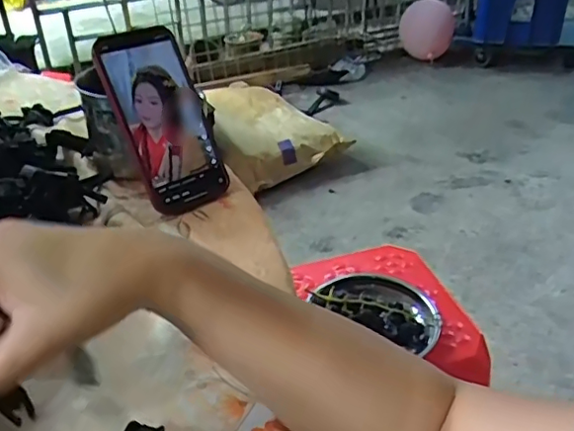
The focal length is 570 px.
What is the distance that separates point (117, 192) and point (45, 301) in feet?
0.967

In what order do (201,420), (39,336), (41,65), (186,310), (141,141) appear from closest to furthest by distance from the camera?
(39,336), (186,310), (201,420), (141,141), (41,65)

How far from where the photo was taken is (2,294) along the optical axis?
0.830ft

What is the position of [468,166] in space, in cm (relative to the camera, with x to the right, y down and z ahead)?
(72.6, -19.5, 226.5)

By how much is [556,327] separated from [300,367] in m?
1.391

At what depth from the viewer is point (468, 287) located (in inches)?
66.07

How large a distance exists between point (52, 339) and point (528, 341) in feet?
4.657

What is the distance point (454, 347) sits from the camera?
0.795 meters

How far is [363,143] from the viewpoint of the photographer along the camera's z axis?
88.65 inches

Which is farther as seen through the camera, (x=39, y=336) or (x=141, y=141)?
(x=141, y=141)

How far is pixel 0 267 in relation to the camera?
0.251 m

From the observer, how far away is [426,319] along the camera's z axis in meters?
0.811

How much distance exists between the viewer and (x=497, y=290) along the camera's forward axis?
1653 mm

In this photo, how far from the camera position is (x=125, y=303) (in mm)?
262

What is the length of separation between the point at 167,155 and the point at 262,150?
1626mm

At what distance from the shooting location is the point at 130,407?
0.337 metres

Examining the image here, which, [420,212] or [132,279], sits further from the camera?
[420,212]

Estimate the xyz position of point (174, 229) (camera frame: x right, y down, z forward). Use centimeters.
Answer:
(-9.7, 1.2, 48.7)

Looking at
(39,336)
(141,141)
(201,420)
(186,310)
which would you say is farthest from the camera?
(141,141)

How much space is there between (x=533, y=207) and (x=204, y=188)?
177.4 centimetres

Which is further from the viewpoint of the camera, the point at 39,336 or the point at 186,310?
the point at 186,310

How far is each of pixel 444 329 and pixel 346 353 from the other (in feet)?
1.802

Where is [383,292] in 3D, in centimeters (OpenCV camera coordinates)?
(14.5, 11.5, 84.9)
